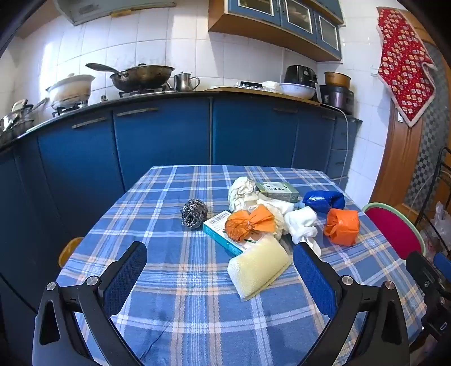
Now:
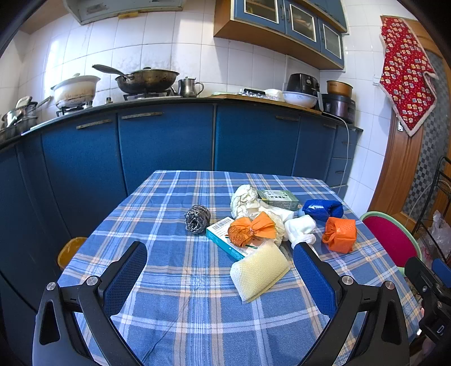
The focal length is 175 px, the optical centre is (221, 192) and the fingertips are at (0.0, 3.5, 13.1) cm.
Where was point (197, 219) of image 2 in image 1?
[193, 214]
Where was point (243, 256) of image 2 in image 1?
[241, 251]
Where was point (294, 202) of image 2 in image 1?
[294, 194]
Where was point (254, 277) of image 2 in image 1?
[253, 273]
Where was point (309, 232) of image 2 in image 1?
[310, 224]
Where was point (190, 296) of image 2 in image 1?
[186, 294]
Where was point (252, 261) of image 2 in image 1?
[250, 256]
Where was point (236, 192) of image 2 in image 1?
[233, 185]
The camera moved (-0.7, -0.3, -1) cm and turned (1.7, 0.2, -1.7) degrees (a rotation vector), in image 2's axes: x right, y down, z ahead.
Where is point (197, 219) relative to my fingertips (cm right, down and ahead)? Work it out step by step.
In image 1: (193, 214)
Lens distortion: small
Corrected for the turn = (193, 214) rotated by (-1.7, -0.2, 1.7) degrees = (192, 218)
Disparity in x = 192 - 197 = -5 px, too small to triangulate
Depth by eye: about 27.2 cm
Right of the camera = (x - centre x) * depth / focal length = (197 - 221) * 27.2 / 175 = -3.7 cm
Down from the camera = (y - centre y) * depth / focal length = (219 - 192) * 27.2 / 175 = 4.2 cm
Offset = (right, down, depth) - fingertips = (-3.7, 4.2, 27.2) - (0.0, 3.5, 13.1) = (-3.7, 0.7, 14.1) cm
Is that point where the fingertips would close? no
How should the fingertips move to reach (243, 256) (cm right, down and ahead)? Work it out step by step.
In image 1: (241, 251)
Lens distortion: small
Corrected for the turn = (241, 251) rotated by (-1.7, -0.2, 1.7) degrees = (239, 257)
Disparity in x = 239 - 243 = -4 px, too small to triangulate
Depth by eye: about 22.4 cm
Right of the camera: about 2.9 cm
Down from the camera: about 8.6 cm
Offset = (right, down, depth) - fingertips = (2.9, 8.6, 22.4) - (0.0, 3.5, 13.1) = (2.9, 5.1, 9.3) cm
Is that point where the fingertips would close? no
